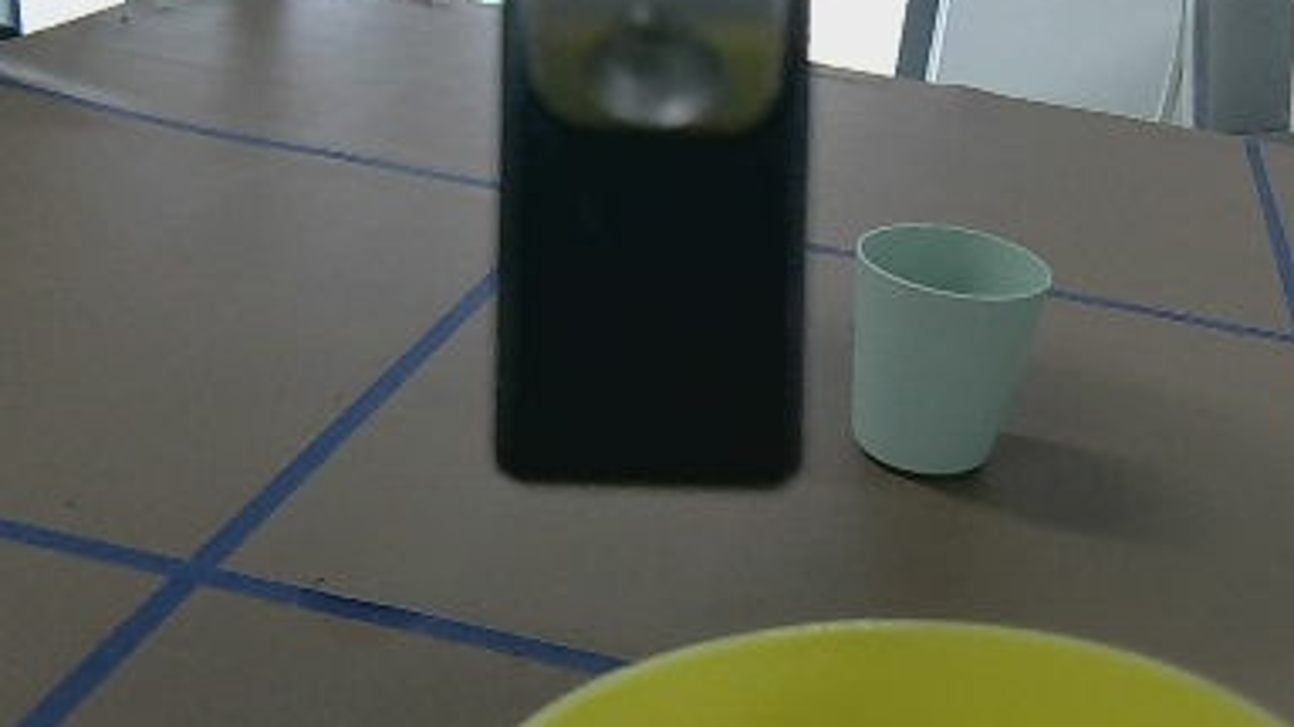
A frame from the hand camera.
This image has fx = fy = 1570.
Question: What is the longest measurement of the green cup near (944, 302)? No need to be exact.
Answer: 10 cm

Question: How far should the jaws open to grab the green cup near (944, 302)? No need to be exact.
Answer: 7 cm

Question: How far is the green cup near (944, 302) from me, looking through this camera? No need to be exact.
Answer: 59 cm

